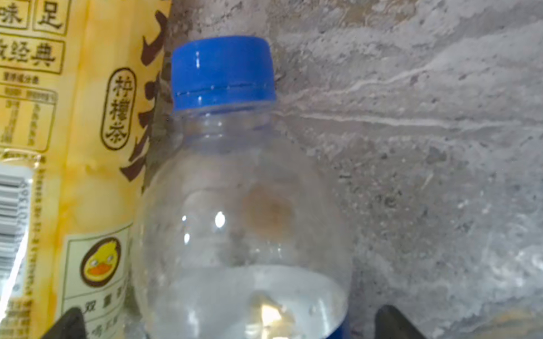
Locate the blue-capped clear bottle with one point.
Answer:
(242, 250)

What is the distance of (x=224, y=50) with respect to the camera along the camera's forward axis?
3.96 inches

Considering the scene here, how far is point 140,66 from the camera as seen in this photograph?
0.111 m

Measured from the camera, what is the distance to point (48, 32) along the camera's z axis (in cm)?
9.2

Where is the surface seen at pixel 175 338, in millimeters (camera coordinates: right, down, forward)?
(-24, 39, 97)

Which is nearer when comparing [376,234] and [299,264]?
[299,264]

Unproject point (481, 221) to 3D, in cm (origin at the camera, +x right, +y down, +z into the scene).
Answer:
(6.3, 1.4, 12.5)

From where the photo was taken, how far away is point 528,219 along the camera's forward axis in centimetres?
12.2

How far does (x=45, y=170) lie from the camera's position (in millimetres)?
100

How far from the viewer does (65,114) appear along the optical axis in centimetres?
9.9

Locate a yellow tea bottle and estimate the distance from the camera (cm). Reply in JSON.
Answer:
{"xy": [44, 78], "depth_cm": 9.5}

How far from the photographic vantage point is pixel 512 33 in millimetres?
115

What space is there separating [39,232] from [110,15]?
0.062m

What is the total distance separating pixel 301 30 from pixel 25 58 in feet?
0.288

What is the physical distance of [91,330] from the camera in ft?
0.400

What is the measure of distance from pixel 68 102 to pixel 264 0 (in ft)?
0.248

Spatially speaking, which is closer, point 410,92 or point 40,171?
point 40,171

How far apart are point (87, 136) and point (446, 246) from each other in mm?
115
